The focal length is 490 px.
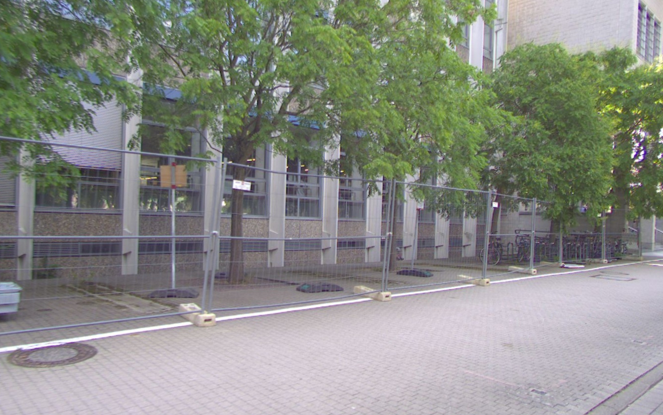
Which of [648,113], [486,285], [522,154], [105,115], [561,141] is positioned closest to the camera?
[486,285]

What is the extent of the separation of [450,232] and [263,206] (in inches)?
434

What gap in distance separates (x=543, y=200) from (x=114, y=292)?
488 inches

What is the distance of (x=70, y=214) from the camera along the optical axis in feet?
41.2

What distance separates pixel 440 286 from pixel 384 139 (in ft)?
10.1

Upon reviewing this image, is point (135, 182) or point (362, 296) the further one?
point (135, 182)

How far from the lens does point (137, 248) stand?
1331cm

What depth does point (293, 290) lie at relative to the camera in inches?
340

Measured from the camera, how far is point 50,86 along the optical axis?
17.5ft

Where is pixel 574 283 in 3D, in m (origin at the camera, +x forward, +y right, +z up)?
(11.81, 5.55, -1.69)

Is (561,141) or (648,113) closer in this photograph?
(561,141)

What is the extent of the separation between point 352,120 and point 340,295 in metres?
2.86

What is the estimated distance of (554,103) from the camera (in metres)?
15.8

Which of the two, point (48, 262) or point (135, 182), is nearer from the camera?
point (48, 262)

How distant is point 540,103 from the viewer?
1541cm

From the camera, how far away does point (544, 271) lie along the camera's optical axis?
14.0 meters

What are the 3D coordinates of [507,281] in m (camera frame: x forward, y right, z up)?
(11.53, 3.97, -1.63)

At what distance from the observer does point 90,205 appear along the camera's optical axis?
514 inches

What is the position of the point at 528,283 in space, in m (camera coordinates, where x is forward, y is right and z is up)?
(11.25, 4.33, -1.64)

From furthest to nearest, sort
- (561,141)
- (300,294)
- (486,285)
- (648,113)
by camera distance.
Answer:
(648,113) → (561,141) → (486,285) → (300,294)

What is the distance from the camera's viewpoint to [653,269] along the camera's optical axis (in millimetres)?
16194

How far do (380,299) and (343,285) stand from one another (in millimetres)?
1407

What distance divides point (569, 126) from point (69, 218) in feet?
48.0
